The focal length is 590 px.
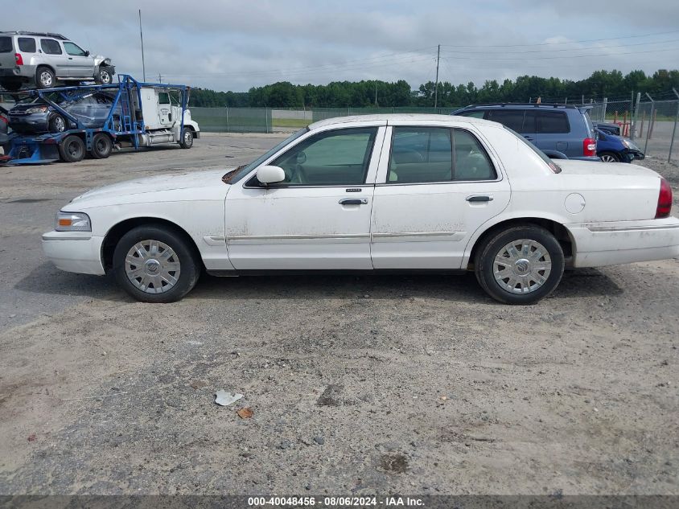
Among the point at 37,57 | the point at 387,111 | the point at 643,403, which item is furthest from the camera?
the point at 387,111

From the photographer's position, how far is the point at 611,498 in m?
2.75

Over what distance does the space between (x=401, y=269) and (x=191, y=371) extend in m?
2.08

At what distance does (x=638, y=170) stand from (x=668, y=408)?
2.71m

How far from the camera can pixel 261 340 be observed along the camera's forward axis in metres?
4.59

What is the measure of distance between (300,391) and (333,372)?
0.33 m

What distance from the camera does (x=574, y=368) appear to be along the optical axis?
4.05 meters

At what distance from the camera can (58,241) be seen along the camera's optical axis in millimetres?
5435

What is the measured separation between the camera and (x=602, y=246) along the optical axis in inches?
202

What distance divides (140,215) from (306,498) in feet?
10.8

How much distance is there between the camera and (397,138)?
5.21 m

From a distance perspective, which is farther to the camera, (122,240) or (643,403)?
(122,240)

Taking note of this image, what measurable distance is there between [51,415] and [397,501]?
2.16m

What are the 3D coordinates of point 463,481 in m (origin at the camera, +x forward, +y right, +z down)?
(2.89, 0.61, 1.11)

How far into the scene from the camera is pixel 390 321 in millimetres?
4922

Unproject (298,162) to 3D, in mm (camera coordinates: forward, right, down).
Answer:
(5242, -368, -821)

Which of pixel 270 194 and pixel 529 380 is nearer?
pixel 529 380

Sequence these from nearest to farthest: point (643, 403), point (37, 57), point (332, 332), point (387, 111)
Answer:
1. point (643, 403)
2. point (332, 332)
3. point (37, 57)
4. point (387, 111)

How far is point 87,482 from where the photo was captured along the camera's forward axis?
9.53ft

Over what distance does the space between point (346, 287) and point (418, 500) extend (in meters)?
3.19

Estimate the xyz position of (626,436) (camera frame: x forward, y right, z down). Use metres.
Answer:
(3.24, 1.57, 1.00)

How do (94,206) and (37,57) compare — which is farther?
(37,57)

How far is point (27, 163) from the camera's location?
61.6 feet
